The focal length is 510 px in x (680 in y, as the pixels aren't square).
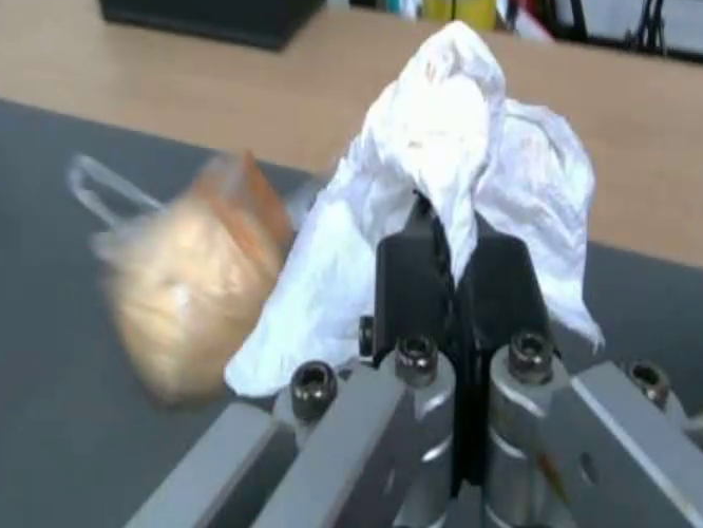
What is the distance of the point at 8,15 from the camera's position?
54.2 cm

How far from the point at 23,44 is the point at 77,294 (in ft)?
1.020

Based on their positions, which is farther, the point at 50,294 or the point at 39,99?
the point at 39,99

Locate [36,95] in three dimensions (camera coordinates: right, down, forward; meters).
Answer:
(-0.253, -0.103, 0.430)

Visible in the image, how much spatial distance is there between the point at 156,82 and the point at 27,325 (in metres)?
0.224

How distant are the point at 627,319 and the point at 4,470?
290mm

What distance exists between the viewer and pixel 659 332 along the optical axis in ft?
0.843

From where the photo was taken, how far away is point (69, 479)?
0.714 ft

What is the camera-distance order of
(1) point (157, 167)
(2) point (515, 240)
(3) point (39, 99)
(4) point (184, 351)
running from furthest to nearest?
(3) point (39, 99) > (1) point (157, 167) > (4) point (184, 351) > (2) point (515, 240)

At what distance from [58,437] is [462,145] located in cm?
19.7

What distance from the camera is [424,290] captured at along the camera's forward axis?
0.371 ft

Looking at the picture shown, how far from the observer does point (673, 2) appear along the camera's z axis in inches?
88.46

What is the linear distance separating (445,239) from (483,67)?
4.0 centimetres

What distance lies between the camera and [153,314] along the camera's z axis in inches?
8.66

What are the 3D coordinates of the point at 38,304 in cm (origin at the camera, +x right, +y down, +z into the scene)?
(-16.0, 1.5, 27.9)

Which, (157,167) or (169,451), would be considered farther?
(157,167)

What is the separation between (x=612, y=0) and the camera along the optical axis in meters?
2.343

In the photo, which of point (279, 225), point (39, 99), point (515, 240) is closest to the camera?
point (515, 240)

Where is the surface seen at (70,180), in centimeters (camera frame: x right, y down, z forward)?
(-18.4, -4.2, 35.3)

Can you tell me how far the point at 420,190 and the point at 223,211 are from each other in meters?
0.129

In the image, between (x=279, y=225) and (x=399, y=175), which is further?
(x=279, y=225)

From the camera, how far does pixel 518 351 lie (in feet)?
0.305

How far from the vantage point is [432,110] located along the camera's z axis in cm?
12.9
